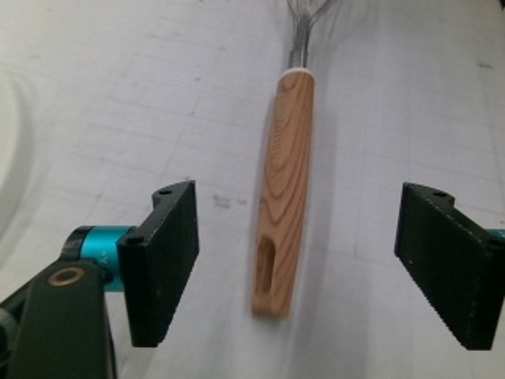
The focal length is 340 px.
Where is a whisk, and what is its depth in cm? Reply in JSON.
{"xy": [289, 139], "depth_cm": 15.7}
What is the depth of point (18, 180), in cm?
15.6
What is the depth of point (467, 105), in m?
0.209
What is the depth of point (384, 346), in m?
0.134
